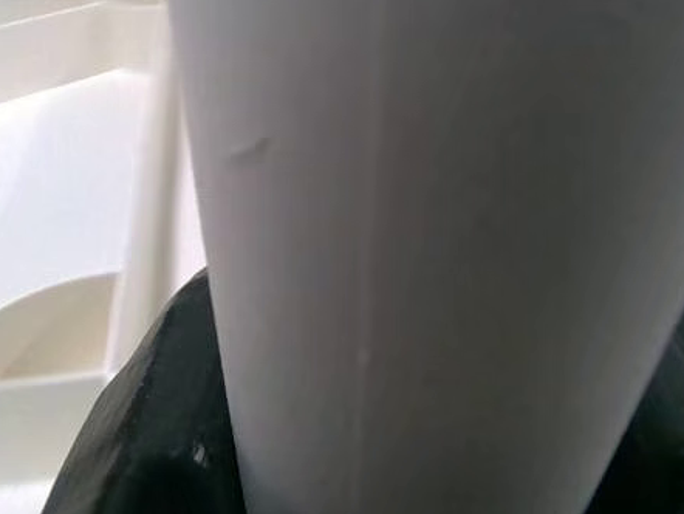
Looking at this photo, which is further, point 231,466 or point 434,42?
point 231,466

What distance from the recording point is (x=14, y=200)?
199 mm

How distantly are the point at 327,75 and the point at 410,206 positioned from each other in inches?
0.46

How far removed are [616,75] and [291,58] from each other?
0.02 meters

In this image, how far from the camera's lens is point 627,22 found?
0.135 feet

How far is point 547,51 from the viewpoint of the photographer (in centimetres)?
4.2

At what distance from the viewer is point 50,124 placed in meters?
0.24

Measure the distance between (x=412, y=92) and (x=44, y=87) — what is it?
0.26 meters

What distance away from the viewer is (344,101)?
44mm

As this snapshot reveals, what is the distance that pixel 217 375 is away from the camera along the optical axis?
63mm

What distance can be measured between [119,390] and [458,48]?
0.05m

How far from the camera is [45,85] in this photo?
0.26 metres

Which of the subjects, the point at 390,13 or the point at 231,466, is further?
the point at 231,466

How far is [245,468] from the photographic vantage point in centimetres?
6.3

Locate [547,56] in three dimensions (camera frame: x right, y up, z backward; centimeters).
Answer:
(1.4, 1.4, -4.2)

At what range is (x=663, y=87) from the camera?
0.04 m

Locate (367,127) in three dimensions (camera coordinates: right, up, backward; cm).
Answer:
(0.2, 0.9, -4.5)

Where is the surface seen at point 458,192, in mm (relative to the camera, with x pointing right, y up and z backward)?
(9, 5, -47)
